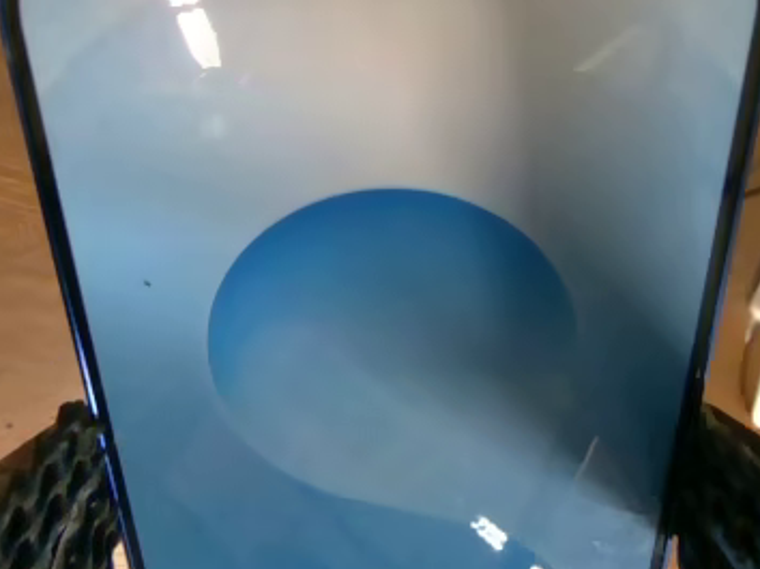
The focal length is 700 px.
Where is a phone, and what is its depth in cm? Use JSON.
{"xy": [389, 114], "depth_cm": 7.6}
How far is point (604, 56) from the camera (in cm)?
7.2
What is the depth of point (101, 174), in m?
0.077
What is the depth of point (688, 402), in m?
0.087
